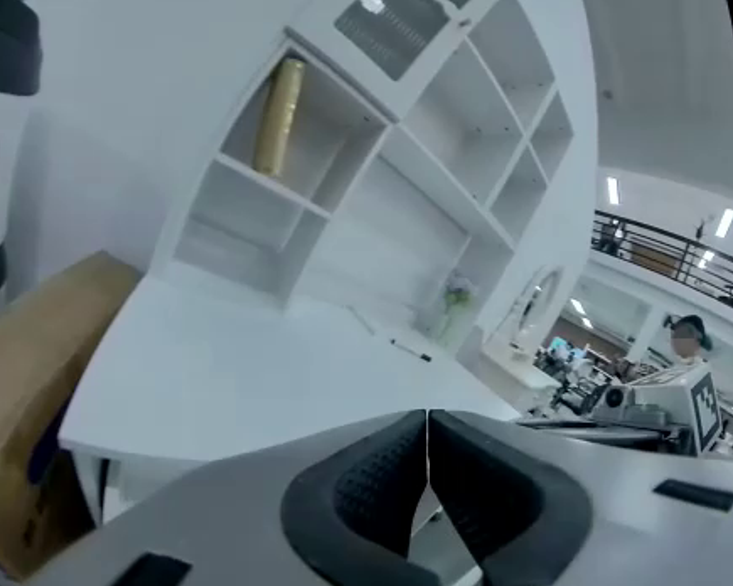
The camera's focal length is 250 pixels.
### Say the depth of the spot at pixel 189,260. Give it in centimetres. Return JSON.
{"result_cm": 58.9}

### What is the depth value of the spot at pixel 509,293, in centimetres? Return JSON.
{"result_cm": 153.1}

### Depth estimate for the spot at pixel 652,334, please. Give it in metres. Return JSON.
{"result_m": 2.324}

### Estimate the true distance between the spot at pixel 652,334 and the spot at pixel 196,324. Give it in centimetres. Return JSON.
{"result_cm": 497.4}

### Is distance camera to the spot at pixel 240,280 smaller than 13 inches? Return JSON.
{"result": false}

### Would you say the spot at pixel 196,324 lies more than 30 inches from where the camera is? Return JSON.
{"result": false}

